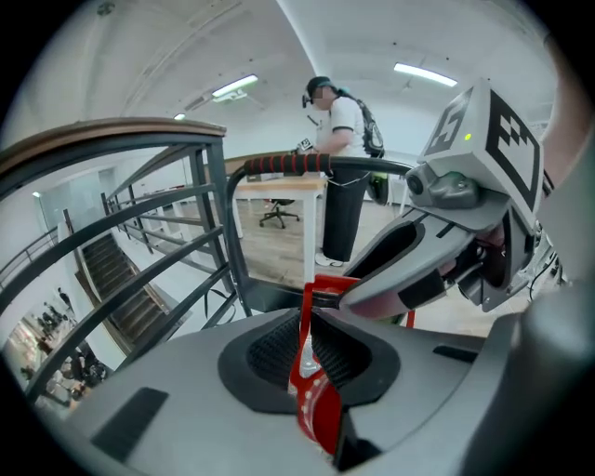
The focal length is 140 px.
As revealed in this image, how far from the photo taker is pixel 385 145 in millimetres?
2917

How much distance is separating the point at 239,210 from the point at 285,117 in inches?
114.26

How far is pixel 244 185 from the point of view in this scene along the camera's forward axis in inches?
26.25

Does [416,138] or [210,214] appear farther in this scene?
[416,138]

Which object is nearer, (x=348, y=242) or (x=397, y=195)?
(x=348, y=242)

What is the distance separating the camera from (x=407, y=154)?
2.864 meters

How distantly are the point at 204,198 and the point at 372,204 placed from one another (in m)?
3.862

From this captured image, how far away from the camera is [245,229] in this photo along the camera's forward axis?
2.097 m

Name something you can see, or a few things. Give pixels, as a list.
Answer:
- red handle [308,374]

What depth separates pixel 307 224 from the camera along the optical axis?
2.278ft

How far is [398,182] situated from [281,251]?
3.399 m

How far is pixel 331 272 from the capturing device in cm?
119.9

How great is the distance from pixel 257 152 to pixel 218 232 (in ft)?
14.585

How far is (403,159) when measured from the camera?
296.5 centimetres

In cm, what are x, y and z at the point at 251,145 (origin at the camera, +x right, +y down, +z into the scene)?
(-164.8, -293.6, 383.4)

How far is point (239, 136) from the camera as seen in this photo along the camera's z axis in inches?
147.61

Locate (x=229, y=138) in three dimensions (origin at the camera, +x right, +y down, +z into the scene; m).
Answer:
(-2.512, -3.359, 3.856)

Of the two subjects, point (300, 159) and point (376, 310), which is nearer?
point (376, 310)
